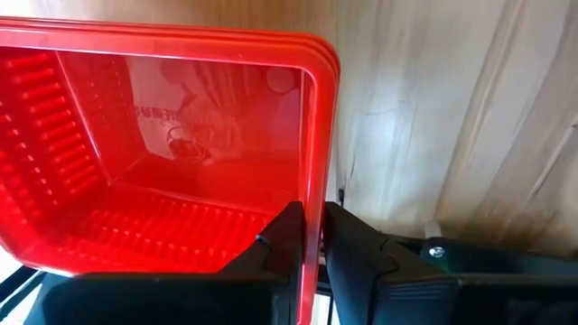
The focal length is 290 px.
**Left of the end effector or right of it, where's the red basket at (172, 153)?
A) left
B) right**
A

**Please tell me the depth of the red basket at (172, 153) as seen from the camera.
A) 4.9 cm
B) 38.8 cm
C) 19.5 cm
D) 9.8 cm**
C

